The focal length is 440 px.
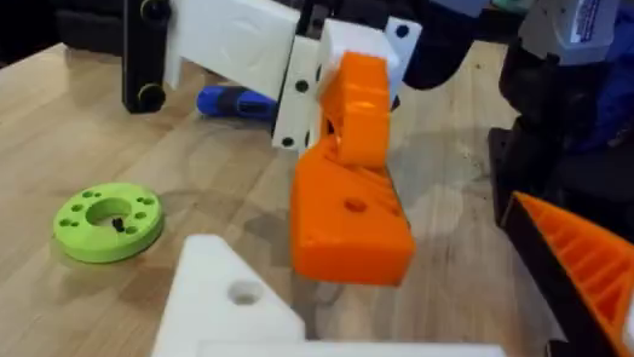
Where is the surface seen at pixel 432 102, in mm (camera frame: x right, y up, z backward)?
(169, 112, -656)

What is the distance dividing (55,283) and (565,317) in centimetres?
34.5

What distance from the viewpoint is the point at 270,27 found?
10.67 inches

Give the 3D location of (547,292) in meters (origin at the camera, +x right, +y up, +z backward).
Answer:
(0.087, -0.043, -0.170)

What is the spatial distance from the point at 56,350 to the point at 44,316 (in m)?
0.03

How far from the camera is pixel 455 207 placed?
45.8 cm

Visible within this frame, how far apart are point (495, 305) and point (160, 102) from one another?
30.9 centimetres

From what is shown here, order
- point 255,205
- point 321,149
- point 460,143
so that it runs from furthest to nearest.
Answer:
point 460,143
point 255,205
point 321,149

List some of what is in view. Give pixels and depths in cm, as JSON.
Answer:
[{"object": "holder", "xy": [235, 310], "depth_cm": 12.4}, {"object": "blue screwdriver", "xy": [238, 101], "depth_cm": 54.6}, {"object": "disc", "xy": [107, 220], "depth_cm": 39.5}]

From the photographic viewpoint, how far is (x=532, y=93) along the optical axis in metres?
0.41

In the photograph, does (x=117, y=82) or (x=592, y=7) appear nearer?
(x=592, y=7)

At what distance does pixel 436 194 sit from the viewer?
0.47m

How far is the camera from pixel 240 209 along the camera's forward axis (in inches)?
16.78

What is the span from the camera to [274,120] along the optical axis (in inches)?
11.12

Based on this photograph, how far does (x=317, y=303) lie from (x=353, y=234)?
21.5cm

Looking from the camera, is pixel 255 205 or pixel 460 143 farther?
pixel 460 143

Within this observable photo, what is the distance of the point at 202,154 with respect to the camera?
1.636 ft

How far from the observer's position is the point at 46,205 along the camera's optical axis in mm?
409
